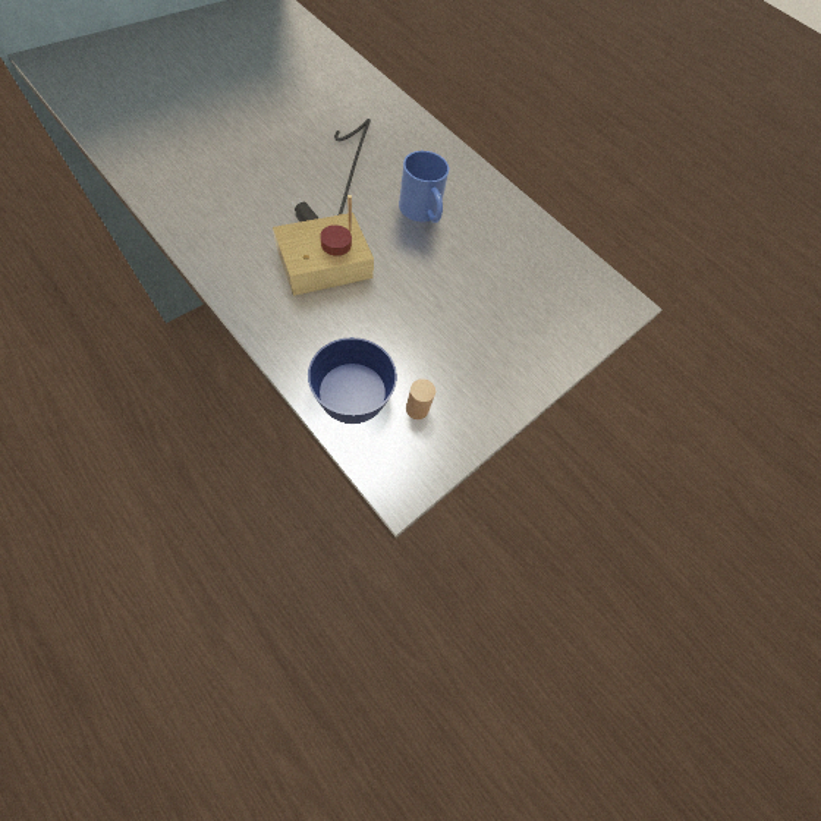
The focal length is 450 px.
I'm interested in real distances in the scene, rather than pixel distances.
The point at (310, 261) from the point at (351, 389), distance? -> 20 cm
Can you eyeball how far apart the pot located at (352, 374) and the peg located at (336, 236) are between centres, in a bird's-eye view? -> 23 cm
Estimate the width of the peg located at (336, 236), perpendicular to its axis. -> 5 cm
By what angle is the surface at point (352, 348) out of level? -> 79°
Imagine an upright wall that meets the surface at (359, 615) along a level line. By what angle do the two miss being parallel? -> 90°
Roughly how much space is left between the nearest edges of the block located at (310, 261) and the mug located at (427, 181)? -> 10 cm
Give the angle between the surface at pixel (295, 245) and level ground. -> 0°
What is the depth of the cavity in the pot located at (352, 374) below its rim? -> 5 cm
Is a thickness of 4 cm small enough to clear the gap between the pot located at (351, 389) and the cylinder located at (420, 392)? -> no
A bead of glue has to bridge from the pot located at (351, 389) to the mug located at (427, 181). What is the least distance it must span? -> 27 cm
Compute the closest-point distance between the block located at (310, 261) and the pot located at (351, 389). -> 13 cm
